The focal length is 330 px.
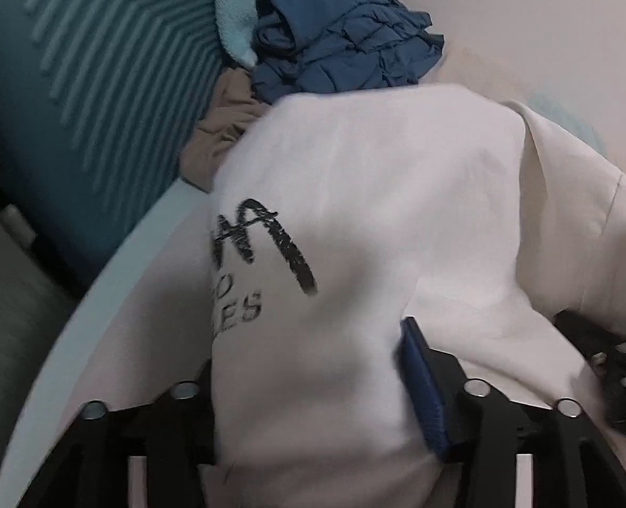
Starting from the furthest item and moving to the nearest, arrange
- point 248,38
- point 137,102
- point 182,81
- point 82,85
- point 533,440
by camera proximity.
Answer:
point 248,38 → point 182,81 → point 137,102 → point 82,85 → point 533,440

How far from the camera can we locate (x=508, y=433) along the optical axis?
0.174 ft

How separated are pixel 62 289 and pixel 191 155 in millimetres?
147

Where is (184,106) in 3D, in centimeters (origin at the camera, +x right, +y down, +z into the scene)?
(-10.5, -11.8, 23.1)

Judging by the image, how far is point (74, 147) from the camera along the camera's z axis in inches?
5.88

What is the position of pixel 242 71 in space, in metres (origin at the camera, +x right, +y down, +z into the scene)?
(-0.066, -0.168, 0.262)

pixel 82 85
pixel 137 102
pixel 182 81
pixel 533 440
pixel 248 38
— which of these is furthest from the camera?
pixel 248 38

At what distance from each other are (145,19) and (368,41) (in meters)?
0.202

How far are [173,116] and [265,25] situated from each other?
0.129m

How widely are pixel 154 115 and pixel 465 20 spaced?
430 mm

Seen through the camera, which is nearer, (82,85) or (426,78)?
(82,85)

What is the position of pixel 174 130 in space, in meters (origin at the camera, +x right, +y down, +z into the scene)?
(-0.111, -0.097, 0.229)

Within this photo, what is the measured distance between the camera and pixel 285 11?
241 mm

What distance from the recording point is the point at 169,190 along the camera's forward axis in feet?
0.749

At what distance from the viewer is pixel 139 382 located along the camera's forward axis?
0.476ft

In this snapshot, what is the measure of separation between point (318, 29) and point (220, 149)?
0.477 feet

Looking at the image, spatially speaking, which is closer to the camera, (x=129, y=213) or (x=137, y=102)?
(x=137, y=102)

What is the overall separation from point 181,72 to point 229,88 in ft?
0.190

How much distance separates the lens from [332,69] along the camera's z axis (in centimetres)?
25.9

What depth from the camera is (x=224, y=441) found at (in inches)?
2.82

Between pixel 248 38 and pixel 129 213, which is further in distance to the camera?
pixel 248 38

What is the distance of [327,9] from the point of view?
0.806 ft

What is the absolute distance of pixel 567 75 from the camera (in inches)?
12.72
